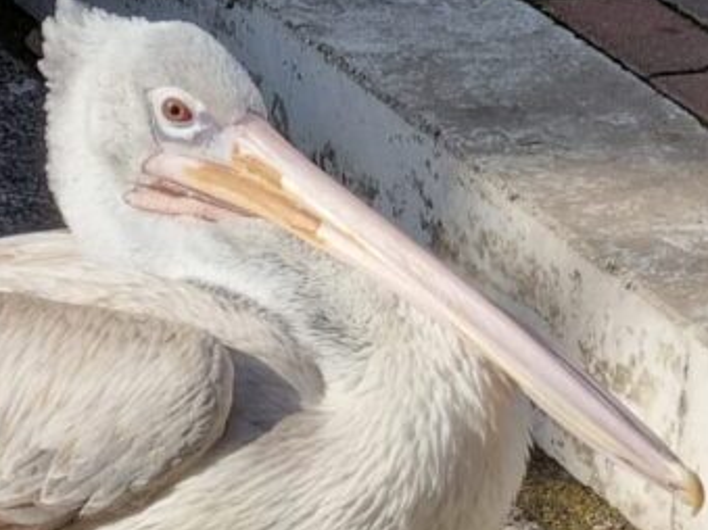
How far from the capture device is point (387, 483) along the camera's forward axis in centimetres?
223

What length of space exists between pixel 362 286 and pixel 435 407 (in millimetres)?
136

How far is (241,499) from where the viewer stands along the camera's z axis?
223 centimetres

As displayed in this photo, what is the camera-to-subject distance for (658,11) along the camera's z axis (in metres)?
3.81

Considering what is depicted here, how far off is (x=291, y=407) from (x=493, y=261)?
3.21 ft

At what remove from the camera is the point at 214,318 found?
7.67ft

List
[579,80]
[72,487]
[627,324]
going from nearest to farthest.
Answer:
[72,487] → [627,324] → [579,80]

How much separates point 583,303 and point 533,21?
75 cm

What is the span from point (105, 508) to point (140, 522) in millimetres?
31

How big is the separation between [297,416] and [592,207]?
994 millimetres

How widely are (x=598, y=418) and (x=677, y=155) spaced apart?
117cm

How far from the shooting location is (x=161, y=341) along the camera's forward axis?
7.39 feet

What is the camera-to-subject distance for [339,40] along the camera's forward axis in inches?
143

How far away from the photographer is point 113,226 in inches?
94.9

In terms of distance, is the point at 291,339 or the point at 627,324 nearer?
the point at 291,339

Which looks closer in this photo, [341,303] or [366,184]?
[341,303]

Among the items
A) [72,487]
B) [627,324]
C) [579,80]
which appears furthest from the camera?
[579,80]

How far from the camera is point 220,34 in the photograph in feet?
12.6

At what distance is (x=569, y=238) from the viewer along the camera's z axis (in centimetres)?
311

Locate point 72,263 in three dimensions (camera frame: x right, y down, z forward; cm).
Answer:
(-25, 0, 245)

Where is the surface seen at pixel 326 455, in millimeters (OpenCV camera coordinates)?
(-22, 154, 2250)

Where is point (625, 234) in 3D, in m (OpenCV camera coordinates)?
(0.30, -0.03, 3.13)
